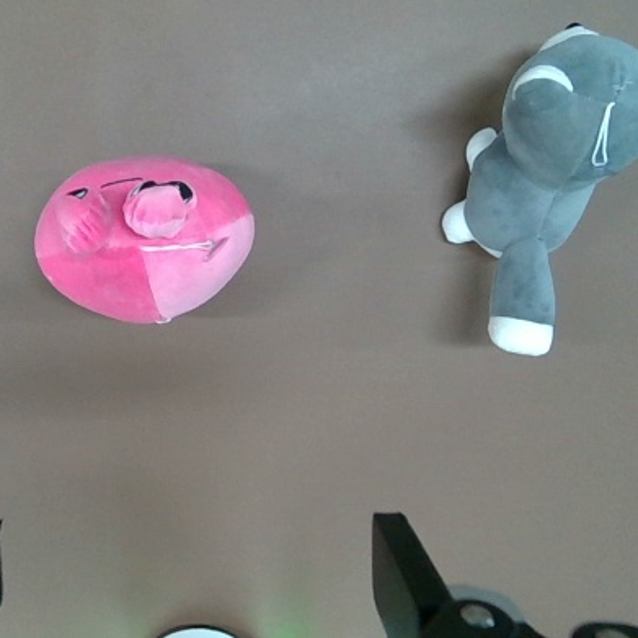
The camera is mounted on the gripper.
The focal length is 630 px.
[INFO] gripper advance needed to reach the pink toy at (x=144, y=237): 32.7 cm
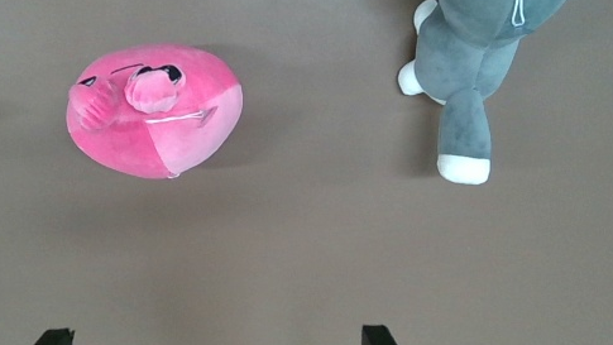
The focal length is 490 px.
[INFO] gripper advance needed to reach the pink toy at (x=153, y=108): 27.6 cm
